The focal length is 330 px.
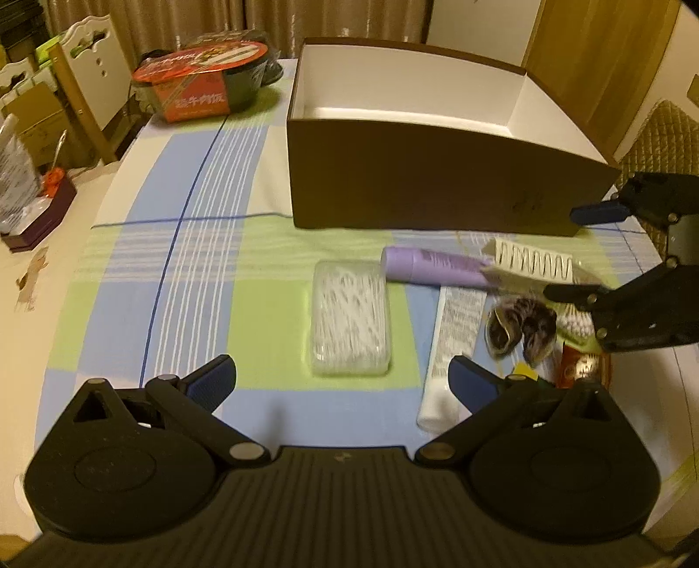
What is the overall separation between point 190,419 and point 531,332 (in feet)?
0.835

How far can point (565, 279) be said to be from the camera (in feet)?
0.777

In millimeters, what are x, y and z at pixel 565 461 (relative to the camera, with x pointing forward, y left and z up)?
(47, -46, -37)

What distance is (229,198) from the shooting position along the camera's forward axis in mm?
325

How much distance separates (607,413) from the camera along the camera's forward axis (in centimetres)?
6.3

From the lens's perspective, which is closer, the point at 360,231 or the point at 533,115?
the point at 360,231

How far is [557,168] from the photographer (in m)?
0.242

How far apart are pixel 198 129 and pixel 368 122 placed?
1.007ft

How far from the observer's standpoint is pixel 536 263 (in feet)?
0.802

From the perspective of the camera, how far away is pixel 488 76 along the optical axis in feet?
1.245

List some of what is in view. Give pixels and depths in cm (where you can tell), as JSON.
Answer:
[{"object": "instant noodle bowl", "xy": [204, 89], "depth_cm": 35.5}, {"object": "cardboard carton", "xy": [37, 120]}, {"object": "dark box", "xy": [40, 222]}, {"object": "crinkled silvery bag", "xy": [13, 175]}]

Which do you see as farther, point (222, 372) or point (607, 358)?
point (607, 358)

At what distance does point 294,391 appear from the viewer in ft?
0.730

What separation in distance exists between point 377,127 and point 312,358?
17.0cm

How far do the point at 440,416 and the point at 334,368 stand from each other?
8.0cm

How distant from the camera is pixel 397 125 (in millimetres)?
215

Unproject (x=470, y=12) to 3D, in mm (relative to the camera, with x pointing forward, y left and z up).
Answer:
(736, -418, 876)

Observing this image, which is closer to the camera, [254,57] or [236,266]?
[236,266]
